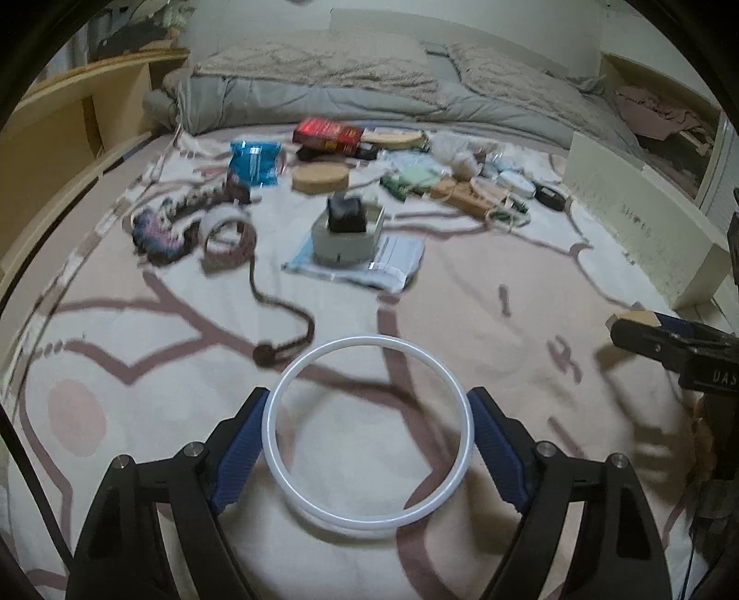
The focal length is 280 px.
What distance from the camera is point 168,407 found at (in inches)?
4.66

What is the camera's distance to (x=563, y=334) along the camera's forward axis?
0.164 metres

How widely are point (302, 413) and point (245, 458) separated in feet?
0.172

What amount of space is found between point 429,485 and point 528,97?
1.063 m

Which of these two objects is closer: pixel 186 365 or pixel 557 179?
pixel 186 365

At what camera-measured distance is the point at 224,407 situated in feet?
0.416

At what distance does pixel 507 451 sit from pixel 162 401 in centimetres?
16.0

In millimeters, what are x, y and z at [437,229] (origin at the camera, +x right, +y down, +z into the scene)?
(63, -78, 241)

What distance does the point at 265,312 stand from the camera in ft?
0.561

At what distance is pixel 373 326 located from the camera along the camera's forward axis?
16.6 centimetres

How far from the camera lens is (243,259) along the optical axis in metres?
0.205

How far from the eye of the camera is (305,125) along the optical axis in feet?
1.037

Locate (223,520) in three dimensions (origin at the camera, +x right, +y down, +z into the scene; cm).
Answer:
(-6.3, 8.9, 8.8)

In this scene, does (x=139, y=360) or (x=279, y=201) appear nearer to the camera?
(x=139, y=360)

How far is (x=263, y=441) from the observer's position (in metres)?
0.091

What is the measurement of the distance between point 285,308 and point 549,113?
105.5 cm

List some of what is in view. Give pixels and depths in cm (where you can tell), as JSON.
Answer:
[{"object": "grey tape dispenser", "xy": [347, 236], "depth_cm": 18.3}, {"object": "pale wooden block", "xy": [631, 317]}, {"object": "braided brown cord", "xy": [311, 323]}, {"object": "red box", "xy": [328, 134], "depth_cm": 31.6}, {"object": "thin white plastic ring", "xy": [367, 432]}]

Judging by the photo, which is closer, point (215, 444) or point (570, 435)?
point (215, 444)
